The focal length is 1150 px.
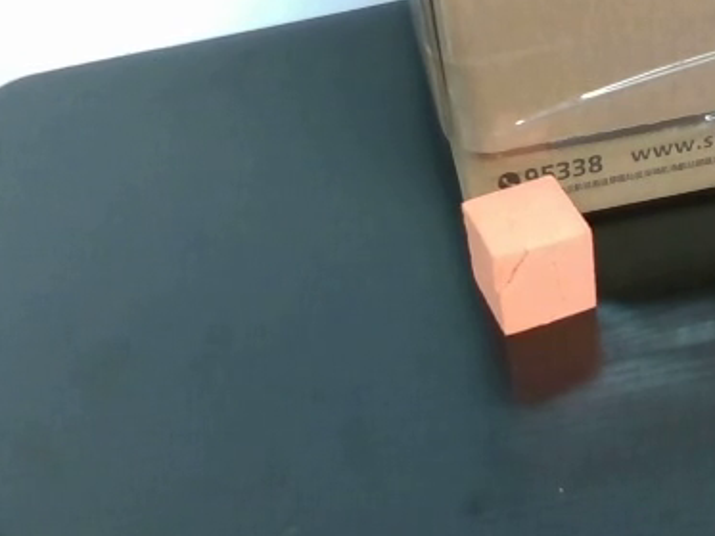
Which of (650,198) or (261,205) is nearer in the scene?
(650,198)

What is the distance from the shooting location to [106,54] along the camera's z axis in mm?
661

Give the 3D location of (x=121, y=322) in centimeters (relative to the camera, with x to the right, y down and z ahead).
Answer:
(-9.0, 2.1, 45.4)

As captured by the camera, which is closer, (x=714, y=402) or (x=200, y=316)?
(x=714, y=402)

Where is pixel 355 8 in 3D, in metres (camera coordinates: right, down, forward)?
(-0.001, -0.146, 0.655)

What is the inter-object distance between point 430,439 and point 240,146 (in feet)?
0.699

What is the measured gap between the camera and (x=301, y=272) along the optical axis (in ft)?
1.495

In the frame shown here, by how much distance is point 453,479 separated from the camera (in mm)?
359

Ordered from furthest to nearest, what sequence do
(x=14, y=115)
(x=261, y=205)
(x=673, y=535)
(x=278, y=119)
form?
(x=14, y=115) > (x=278, y=119) > (x=261, y=205) > (x=673, y=535)

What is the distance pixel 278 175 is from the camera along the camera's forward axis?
514 mm

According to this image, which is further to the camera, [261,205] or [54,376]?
[261,205]

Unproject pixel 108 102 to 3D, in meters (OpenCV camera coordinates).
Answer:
(-0.124, -0.083, 0.595)

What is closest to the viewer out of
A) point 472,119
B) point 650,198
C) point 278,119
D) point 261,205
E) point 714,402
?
point 714,402

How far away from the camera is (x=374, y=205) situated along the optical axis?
481mm

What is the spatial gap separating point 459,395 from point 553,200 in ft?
0.247

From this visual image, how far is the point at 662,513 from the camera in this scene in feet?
1.095

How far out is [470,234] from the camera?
0.406m

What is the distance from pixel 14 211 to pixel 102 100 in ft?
0.299

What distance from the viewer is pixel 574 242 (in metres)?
0.382

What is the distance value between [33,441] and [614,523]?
0.203m

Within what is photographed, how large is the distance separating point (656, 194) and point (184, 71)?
27.4cm

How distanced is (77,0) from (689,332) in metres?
0.413

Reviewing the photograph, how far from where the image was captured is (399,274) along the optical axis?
443 millimetres
